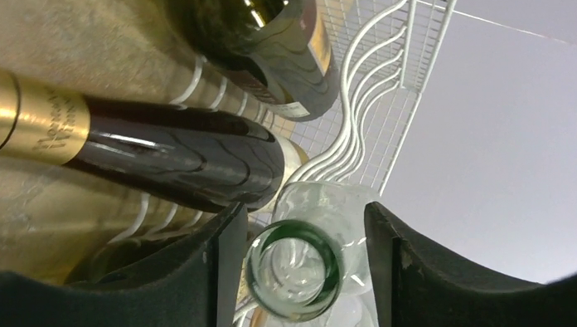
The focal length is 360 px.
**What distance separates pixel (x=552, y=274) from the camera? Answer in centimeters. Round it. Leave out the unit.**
45

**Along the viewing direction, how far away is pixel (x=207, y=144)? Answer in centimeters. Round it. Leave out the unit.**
20

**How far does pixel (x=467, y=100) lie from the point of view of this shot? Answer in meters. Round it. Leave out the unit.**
0.53

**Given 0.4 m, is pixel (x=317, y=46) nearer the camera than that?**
Yep

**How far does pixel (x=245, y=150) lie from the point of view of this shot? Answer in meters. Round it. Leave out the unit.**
0.23

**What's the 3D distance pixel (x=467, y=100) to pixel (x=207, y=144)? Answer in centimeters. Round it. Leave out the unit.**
47

